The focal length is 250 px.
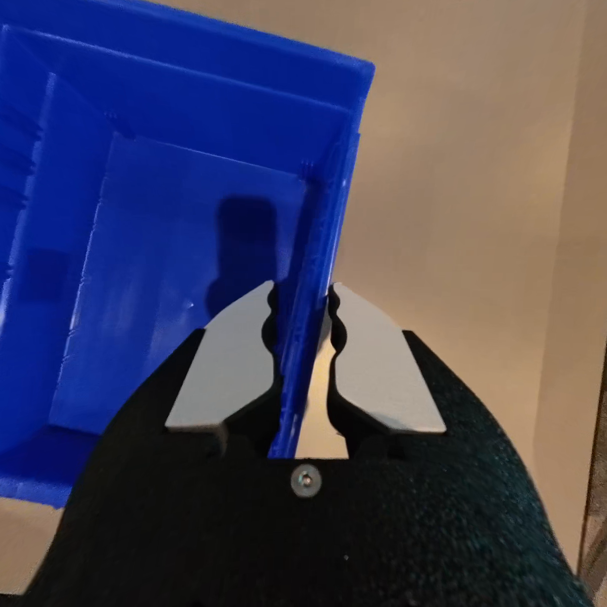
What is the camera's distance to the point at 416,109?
23.0cm

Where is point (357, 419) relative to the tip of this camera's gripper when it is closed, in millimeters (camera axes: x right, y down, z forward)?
(14, 40, -76)

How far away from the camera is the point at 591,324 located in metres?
0.24

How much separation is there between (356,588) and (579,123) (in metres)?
0.38

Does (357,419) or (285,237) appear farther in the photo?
(285,237)

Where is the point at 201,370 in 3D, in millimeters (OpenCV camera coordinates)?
(-31, 20, 77)

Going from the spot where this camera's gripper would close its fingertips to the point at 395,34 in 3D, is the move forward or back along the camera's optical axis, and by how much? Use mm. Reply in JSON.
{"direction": "forward", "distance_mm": 85}

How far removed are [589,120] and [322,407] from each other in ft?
1.18

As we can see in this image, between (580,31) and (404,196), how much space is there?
0.23m

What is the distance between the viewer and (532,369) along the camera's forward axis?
0.771 feet

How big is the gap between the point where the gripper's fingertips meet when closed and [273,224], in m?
0.10

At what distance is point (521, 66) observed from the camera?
9.19 inches

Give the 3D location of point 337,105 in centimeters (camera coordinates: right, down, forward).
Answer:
(2.0, -11.6, 14.9)

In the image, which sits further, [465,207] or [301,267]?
[465,207]

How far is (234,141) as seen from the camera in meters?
0.20

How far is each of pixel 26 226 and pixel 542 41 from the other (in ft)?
1.48

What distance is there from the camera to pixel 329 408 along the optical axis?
0.08 meters

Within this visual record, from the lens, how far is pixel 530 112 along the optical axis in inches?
9.20

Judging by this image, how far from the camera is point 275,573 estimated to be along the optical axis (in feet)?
0.13

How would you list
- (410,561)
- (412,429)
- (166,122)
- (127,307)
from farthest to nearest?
1. (127,307)
2. (166,122)
3. (412,429)
4. (410,561)

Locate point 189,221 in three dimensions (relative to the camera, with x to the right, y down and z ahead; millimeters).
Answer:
(-98, -71, 220)

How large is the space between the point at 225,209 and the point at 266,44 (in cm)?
11.6

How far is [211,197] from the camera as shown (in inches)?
8.67

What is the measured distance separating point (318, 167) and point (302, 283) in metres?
0.10

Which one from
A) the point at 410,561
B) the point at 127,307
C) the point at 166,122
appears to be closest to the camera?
the point at 410,561

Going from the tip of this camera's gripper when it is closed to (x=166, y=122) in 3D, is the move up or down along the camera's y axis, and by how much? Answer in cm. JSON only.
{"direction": "up", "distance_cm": 12.9}

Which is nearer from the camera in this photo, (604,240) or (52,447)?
(52,447)
